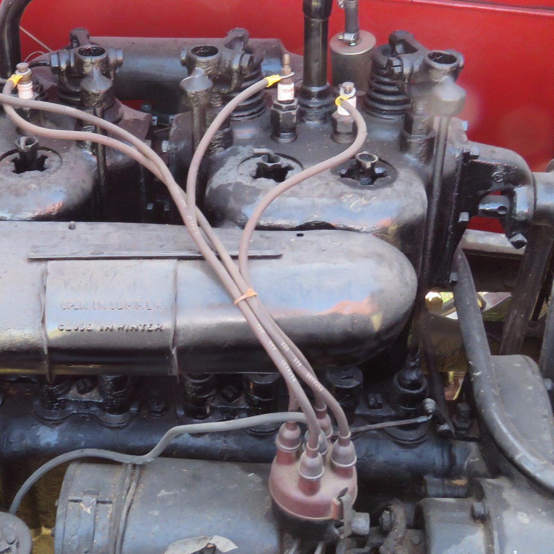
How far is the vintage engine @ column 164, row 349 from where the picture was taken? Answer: 89.5 centimetres.
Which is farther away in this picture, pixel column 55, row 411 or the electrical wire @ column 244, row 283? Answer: Pixel column 55, row 411.
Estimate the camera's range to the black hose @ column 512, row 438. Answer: 96.8 centimetres.
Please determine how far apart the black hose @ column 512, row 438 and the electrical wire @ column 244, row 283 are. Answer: 32.7 centimetres.
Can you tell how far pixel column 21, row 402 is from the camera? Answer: 112.3 centimetres.
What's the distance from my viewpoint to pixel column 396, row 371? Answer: 113.0 centimetres.
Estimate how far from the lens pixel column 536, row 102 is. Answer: 141.0 centimetres.
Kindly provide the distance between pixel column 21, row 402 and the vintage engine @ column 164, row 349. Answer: 29.1 centimetres.
